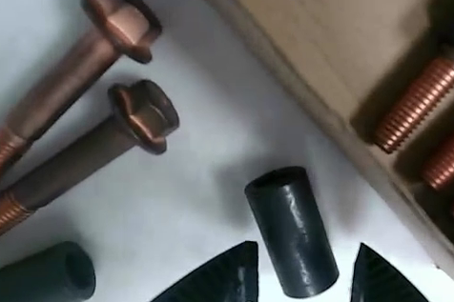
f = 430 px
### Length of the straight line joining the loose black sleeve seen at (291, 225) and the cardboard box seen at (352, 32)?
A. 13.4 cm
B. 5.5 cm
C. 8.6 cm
B.

